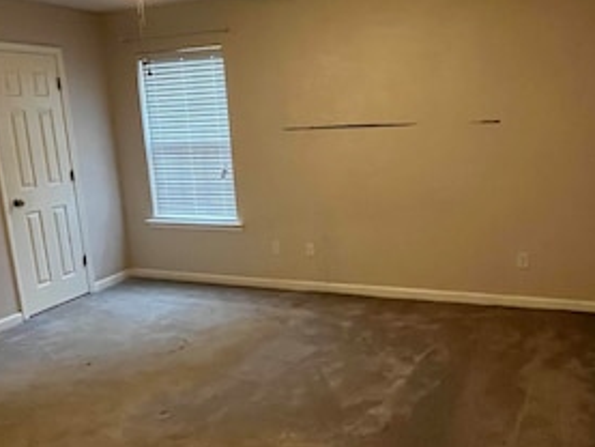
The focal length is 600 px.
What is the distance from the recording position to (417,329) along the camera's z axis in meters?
4.01

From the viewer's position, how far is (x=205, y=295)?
5.17 meters

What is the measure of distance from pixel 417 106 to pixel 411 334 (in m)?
1.67

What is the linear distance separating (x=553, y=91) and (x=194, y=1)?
295cm

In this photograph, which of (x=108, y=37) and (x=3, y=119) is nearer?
(x=3, y=119)

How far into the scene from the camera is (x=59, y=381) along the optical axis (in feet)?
12.0

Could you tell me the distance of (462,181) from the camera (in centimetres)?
433

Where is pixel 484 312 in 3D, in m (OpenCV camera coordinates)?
(1.37, 0.65, 4.23)

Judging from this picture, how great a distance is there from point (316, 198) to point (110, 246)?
2.06 m

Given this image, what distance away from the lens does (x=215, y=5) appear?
4971mm

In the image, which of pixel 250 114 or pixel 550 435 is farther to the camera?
pixel 250 114

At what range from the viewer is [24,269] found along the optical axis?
477 cm

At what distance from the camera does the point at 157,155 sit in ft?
18.4

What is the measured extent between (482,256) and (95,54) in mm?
3729

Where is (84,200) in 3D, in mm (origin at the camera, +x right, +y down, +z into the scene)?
(-1806, -190, 5349)

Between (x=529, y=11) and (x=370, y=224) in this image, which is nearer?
(x=529, y=11)

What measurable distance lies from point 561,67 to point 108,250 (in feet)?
13.5

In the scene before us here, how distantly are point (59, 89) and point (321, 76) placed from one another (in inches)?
84.3

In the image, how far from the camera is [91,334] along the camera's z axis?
440 centimetres

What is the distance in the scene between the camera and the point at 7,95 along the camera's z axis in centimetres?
460

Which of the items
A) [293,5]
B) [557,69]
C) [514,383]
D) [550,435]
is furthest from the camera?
[293,5]

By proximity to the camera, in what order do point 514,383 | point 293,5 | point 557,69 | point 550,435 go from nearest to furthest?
point 550,435 → point 514,383 → point 557,69 → point 293,5

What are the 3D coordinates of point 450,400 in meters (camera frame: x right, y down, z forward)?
(0.80, 0.92, 3.01)
